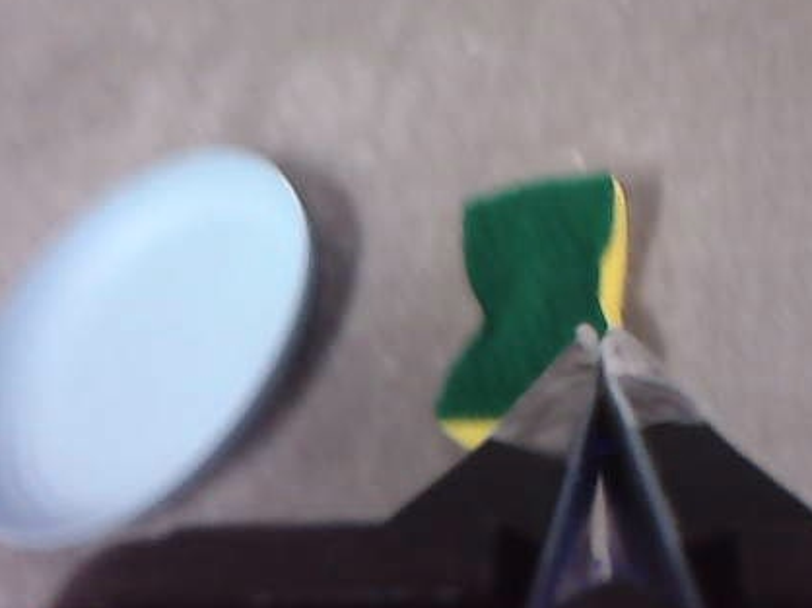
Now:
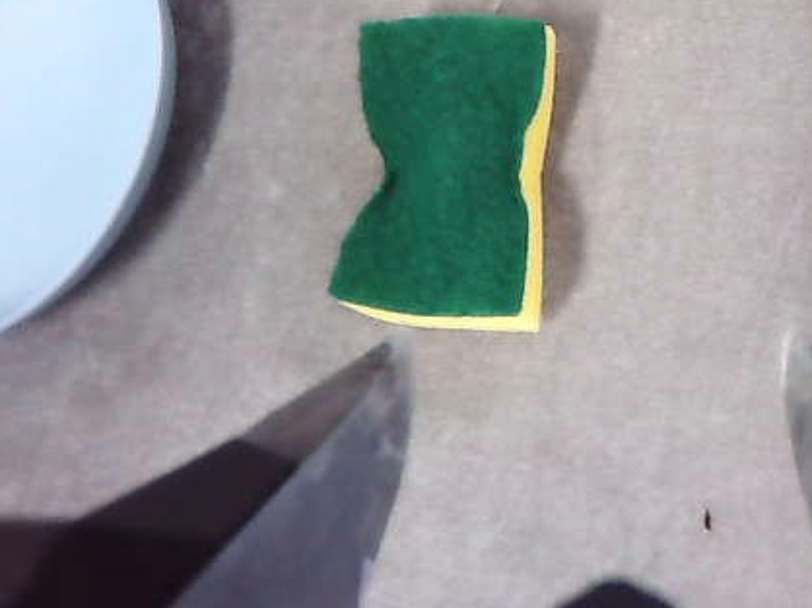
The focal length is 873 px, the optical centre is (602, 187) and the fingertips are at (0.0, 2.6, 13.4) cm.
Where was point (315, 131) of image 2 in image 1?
[428, 312]
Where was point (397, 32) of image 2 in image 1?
[492, 203]
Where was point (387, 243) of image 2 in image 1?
[486, 367]
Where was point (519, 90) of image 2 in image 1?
[593, 224]
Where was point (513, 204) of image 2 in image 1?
[595, 319]
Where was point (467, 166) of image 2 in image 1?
[552, 293]
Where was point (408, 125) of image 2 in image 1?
[502, 270]
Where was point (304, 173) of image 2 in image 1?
[417, 348]
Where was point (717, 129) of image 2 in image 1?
[773, 248]
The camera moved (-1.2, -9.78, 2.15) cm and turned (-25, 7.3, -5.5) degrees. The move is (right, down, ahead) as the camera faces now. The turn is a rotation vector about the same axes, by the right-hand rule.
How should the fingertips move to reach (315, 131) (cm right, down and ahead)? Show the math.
Match in image 1: (428, 312)
Lens distortion: small
With the camera's turn undone = (428, 312) rotated by (25, -7.3, 5.5) degrees = (305, -105)
Parallax in y = -105 - 131 = -236 px
Pixels from centre = -105 - 187 = -292 px
Depth = (focal length · move down - pixels from centre · move ahead) / parallax = (873 · (-9.78) - (-292) · 2.15) / (-236) = (-8537.94 - (-627.8)) / (-236) = -7910.14 / (-236) = 33.5 cm
Right of the camera = (x - centre x) · depth / focal length = (315 - 602) · 33.5 / 873 = -11.0 cm
Down from the camera = (y - centre y) · depth / focal length = (131 - 187) · 33.5 / 873 = -2.1 cm
From the fingertips = (right, down, depth) - fingertips = (-11.0, -2.1, 33.5) - (0.0, 2.6, 13.4) = (-11.0, -4.7, 20.1) cm
Between the fingers? no
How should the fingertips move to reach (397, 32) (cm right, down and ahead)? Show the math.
Match in image 1: (492, 203)
Lens distortion: small
With the camera's turn undone = (492, 203) rotated by (25, -7.3, 5.5) degrees = (377, -224)
Parallax in y = -224 - 32 = -256 px
Pixels from centre = -224 - 187 = -411 px
Depth = (focal length · move down - pixels from centre · move ahead) / parallax = (873 · (-9.78) - (-411) · 2.15) / (-256) = (-8537.94 - (-883.65)) / (-256) = -7654.29 / (-256) = 29.9 cm
Right of the camera = (x - centre x) · depth / focal length = (397 - 602) · 29.9 / 873 = -7.0 cm
Down from the camera = (y - centre y) · depth / focal length = (32 - 187) · 29.9 / 873 = -5.3 cm
From the fingertips = (right, down, depth) - fingertips = (-7.0, -5.3, 29.9) - (0.0, 2.6, 13.4) = (-7.0, -7.9, 16.5) cm
Between the fingers? no
